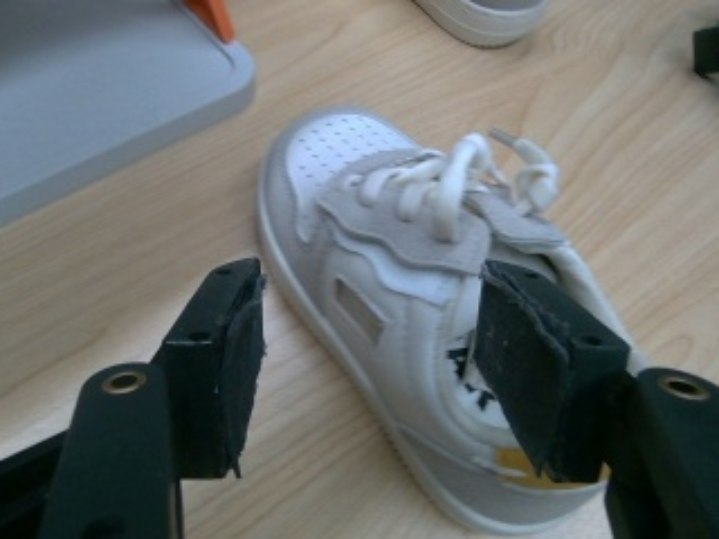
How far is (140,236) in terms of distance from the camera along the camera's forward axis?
18.7 centimetres

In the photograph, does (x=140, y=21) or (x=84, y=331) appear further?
(x=140, y=21)

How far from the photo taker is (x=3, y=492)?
0.059 meters

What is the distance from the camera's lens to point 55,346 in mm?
161

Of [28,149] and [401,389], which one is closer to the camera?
[401,389]

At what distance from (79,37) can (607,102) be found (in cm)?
27.1

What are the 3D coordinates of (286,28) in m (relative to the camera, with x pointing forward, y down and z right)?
(0.263, -0.132, -0.040)

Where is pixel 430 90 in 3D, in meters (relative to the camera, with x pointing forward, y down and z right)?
(0.255, -0.092, 0.036)

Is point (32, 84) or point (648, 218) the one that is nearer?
point (32, 84)

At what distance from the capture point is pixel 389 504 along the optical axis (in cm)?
15.6

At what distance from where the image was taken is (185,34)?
23.2cm

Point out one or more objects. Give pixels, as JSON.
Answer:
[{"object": "white laces", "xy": [459, 178]}]

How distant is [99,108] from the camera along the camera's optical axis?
0.203 m

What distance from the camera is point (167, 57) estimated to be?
0.224 meters

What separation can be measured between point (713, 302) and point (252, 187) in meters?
0.202

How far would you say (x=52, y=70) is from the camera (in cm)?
21.0

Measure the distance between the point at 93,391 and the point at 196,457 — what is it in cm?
1.9

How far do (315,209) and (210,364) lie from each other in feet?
0.306
